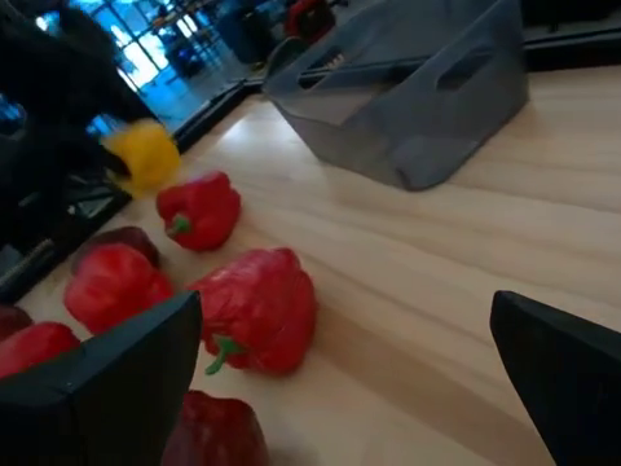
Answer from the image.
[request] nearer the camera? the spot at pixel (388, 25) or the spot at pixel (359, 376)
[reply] the spot at pixel (359, 376)
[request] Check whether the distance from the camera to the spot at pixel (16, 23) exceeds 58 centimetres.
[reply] no
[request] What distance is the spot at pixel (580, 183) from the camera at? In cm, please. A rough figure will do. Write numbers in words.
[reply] twenty-three centimetres
